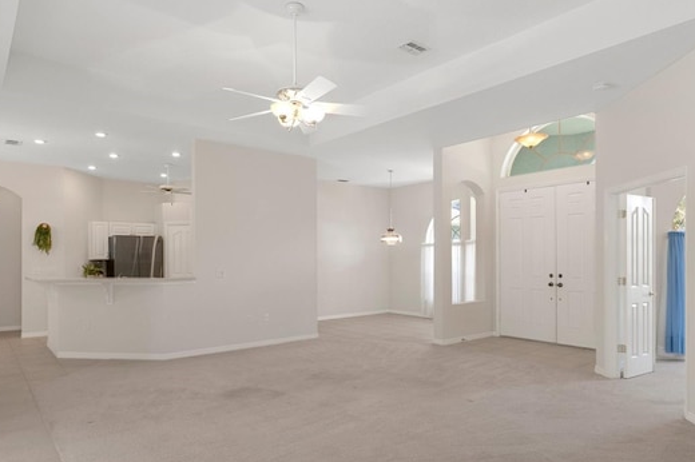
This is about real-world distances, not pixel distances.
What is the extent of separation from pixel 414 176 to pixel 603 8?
249 inches

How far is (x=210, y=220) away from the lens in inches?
265

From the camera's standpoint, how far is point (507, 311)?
8.03 m

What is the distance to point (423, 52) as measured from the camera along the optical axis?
4768 mm

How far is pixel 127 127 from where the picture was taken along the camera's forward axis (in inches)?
238

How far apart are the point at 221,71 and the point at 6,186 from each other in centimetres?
561

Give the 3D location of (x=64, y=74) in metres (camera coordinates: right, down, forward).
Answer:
(-2.99, -1.66, 4.79)

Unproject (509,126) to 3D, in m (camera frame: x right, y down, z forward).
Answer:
(2.07, -1.34, 6.11)

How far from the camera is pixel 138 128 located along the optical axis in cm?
611

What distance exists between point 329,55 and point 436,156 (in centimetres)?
321

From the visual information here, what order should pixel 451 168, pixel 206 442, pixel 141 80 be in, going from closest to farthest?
pixel 206 442 → pixel 141 80 → pixel 451 168

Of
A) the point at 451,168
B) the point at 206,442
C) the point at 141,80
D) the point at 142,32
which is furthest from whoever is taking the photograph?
the point at 451,168

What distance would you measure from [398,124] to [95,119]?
12.5 ft

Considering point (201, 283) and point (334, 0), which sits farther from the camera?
point (201, 283)

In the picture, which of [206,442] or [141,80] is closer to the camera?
[206,442]

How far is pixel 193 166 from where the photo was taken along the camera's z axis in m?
6.68

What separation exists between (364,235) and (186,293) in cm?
556

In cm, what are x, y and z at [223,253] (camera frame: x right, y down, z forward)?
(-187, 33, 686)

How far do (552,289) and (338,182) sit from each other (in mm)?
5258

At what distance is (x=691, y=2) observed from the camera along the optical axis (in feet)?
11.5

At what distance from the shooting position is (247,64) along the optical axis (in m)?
4.81

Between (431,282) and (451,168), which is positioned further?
(431,282)

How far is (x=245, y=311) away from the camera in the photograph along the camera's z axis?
704 centimetres
